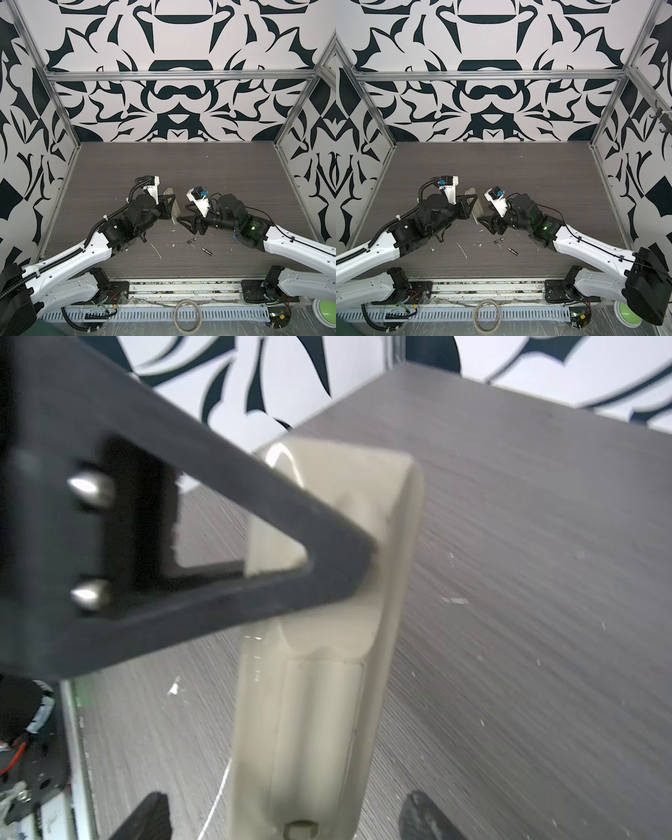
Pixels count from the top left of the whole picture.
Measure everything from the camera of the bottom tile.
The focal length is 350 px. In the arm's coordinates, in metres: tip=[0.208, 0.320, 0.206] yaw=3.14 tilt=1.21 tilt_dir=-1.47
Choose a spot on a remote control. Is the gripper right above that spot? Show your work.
Remote control: pixel (324, 669)
Going straight down, the gripper lands at: (291, 817)
Error right in the picture ~ 0.017 m
Error up in the picture ~ 0.023 m
Picture right, in the arm's axes = (cos(yaw), sin(yaw)) = (cos(3.14), sin(3.14)) = (-1.000, 0.002)
Picture up, in the arm's axes = (-sin(yaw), cos(yaw)) = (-0.002, -1.000)
Move = error right * picture right + error up * picture up = 0.017 * (-1.000, 0.002) + 0.023 * (-0.002, -1.000) = (-0.017, -0.023) m
Goal = tip + move = (0.208, 0.320) + (-0.017, -0.023) = (0.191, 0.297) m
Length of the move = sqrt((-0.017)**2 + (-0.023)**2) = 0.029 m
Lined up (within 0.02 m)? 0.029 >= 0.02, so no
